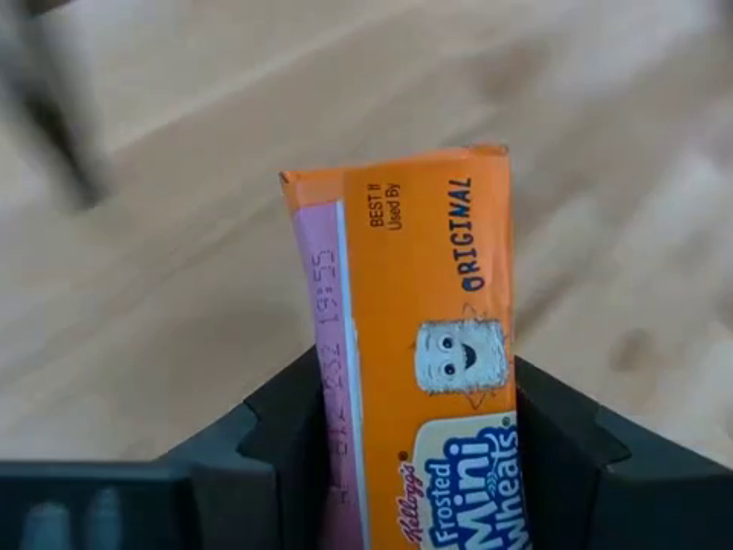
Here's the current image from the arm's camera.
depth of the surface at (35, 217) (mm): 230
depth to the surface at (495, 466) (mm): 72
the surface at (168, 164) / the surface at (494, 483) distance (mm): 238
